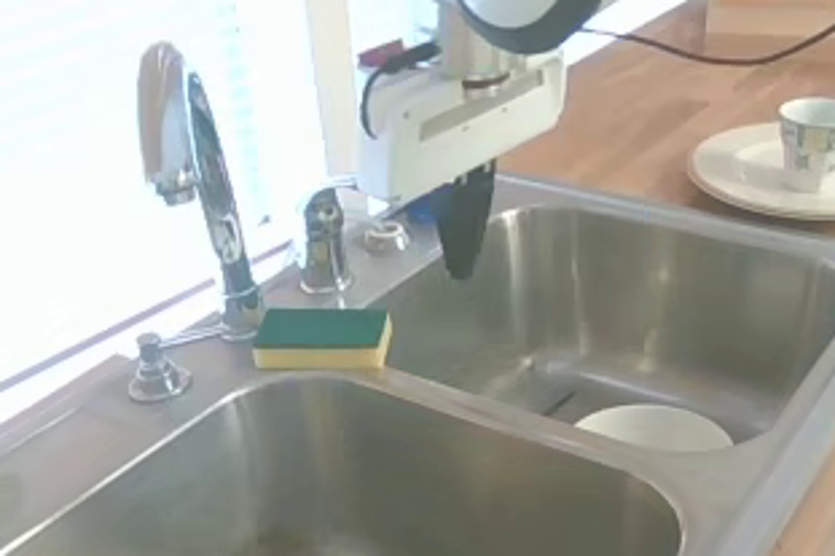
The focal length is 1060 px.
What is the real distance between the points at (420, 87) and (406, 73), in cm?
1.3
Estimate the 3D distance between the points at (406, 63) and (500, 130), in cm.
10.9
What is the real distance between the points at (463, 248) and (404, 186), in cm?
10.9
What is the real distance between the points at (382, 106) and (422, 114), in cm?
3.0
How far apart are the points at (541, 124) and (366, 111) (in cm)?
18.1
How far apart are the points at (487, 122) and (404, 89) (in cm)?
9.1
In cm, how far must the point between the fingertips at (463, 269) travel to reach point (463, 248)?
3.2
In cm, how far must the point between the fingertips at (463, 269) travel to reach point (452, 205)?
6.8
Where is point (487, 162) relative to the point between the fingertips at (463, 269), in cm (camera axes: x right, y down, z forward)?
2.1, -7.5, -5.1
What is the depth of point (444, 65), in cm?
70.3
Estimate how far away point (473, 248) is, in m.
0.822
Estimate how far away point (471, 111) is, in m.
0.744
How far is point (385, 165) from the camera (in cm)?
69.6
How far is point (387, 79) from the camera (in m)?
0.682
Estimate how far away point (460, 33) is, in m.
0.688
